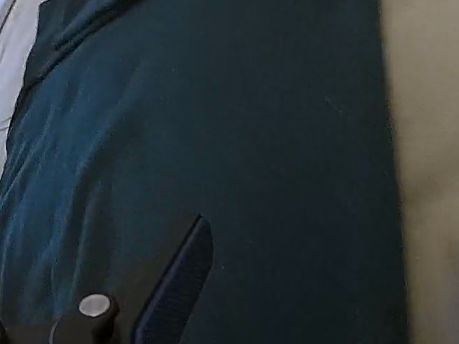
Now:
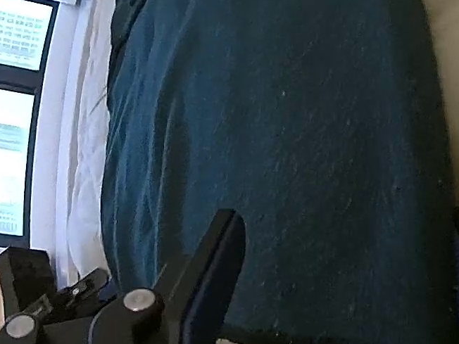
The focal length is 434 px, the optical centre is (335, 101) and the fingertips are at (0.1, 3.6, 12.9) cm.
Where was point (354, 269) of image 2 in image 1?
out of view
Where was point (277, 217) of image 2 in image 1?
[219, 336]
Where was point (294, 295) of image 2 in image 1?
out of view
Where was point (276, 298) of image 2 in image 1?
out of view
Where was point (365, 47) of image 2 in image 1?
[335, 218]
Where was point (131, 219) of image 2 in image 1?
[25, 276]
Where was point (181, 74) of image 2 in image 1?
[112, 160]
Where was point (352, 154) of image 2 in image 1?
[311, 309]
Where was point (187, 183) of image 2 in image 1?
[110, 283]
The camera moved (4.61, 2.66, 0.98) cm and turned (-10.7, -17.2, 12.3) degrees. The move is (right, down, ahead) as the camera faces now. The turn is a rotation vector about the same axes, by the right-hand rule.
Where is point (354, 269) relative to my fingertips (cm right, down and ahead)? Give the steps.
In image 1: out of view, so can't triangulate
Depth by eye ≈ 12.8 cm
Right of the camera ≈ 0.6 cm
Down from the camera ≈ 5.2 cm
Offset = (right, down, depth) - fingertips = (0.6, 5.2, 12.8) - (0.1, 3.6, 12.9) = (0.5, 1.6, -0.1) cm
Between the fingers? maybe
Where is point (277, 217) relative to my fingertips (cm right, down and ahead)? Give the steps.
In image 1: (219, 336)
Lens distortion: noticeable, but triangulation still works here
With the camera's turn undone = (219, 336) rotated by (10.7, 17.2, -12.3) degrees = (394, 241)
Parallax in x = 394 - 277 = 117 px
Pixels from centre = 394 - 335 = 59 px
Depth = (focal length * move right - pixels from centre * move ahead) / parallax = (434 * 4.61 - 59 * 0.98) / 117 = (2000.74 - 57.82) / 117 = 1942.92 / 117 = 16.6 cm
Right of the camera ≈ -2.3 cm
Down from the camera ≈ 4.6 cm
Offset = (right, down, depth) - fingertips = (-2.3, 4.6, 16.6) - (0.1, 3.6, 12.9) = (-2.4, 1.0, 3.7) cm
Between the fingers? no
